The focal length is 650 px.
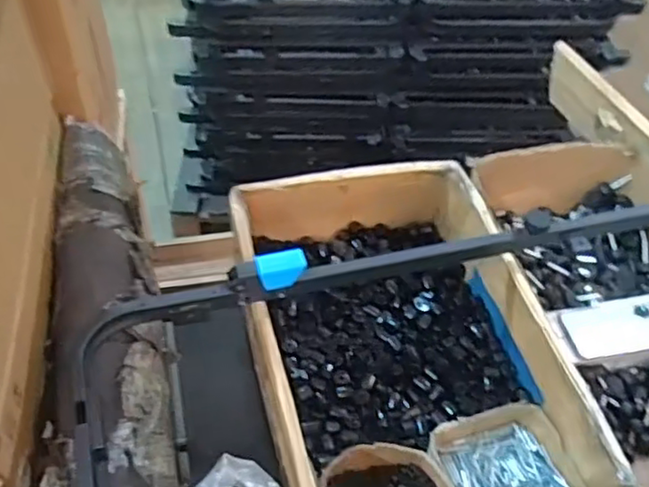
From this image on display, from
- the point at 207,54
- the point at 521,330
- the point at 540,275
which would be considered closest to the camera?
the point at 521,330

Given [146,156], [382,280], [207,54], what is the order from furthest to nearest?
[146,156] > [207,54] > [382,280]

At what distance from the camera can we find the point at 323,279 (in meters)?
0.96

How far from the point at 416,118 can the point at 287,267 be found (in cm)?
107.6

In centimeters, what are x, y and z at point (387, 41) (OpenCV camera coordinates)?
(14.5, -47.7, 161.4)

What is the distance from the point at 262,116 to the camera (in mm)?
1754

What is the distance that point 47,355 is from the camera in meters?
0.74

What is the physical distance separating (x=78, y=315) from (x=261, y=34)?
40.40 inches

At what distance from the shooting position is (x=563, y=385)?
2.540 feet

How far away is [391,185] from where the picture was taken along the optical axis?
3.255ft

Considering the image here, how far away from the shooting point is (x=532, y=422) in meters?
0.84

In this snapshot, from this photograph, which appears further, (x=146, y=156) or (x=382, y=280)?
(x=146, y=156)

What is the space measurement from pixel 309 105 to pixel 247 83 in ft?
0.57

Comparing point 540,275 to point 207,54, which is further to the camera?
point 207,54

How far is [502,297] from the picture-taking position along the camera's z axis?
90.3 centimetres

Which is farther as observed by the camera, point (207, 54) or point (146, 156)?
point (146, 156)

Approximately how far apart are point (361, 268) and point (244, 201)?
7.93 inches

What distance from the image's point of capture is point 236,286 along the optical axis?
0.73 metres

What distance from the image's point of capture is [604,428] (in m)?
0.71

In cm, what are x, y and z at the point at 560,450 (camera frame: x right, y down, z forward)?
(28.8, 25.6, 79.9)

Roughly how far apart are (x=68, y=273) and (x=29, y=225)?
8.5cm

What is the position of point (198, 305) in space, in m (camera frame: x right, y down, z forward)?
(-0.146, 0.072, 0.738)

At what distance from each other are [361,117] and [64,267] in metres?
1.11
